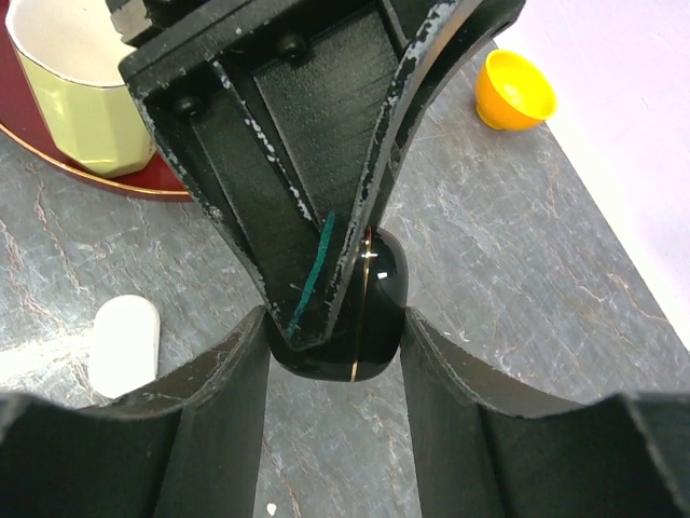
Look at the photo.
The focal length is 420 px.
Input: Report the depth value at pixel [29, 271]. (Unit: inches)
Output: 11.1in
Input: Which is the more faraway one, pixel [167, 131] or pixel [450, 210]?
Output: pixel [450, 210]
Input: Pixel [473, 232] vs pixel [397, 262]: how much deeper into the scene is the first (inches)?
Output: 13.2in
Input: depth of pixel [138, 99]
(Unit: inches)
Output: 3.8in
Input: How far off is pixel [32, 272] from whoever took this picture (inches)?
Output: 11.1in
